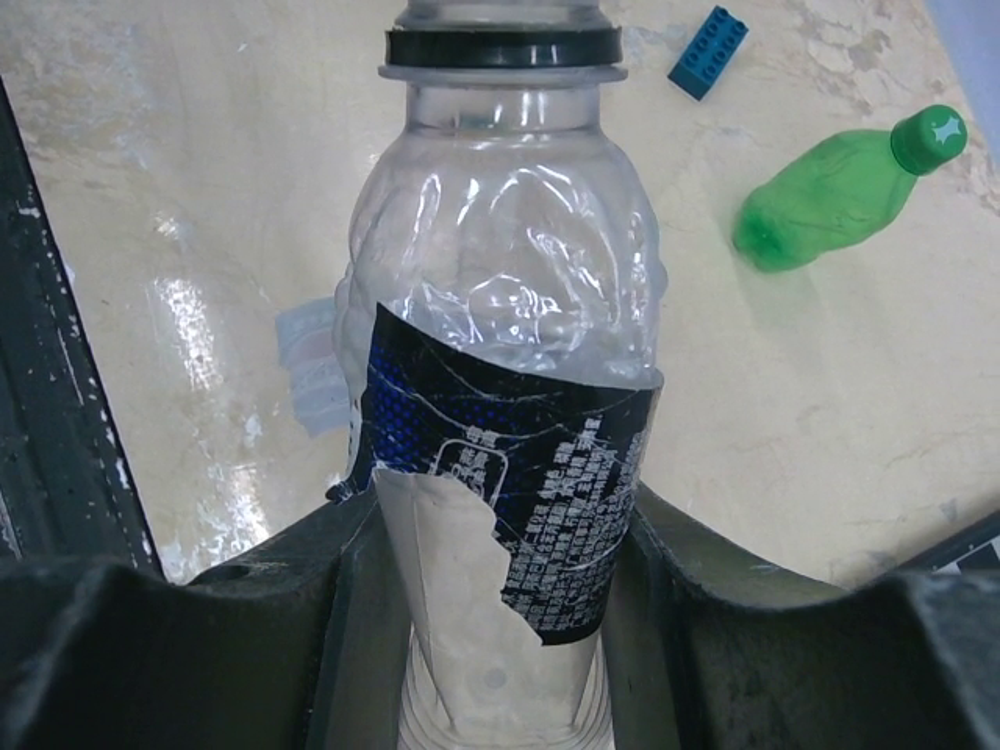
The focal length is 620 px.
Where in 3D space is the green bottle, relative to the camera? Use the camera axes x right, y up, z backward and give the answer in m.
[0.194, 0.114, -0.351]

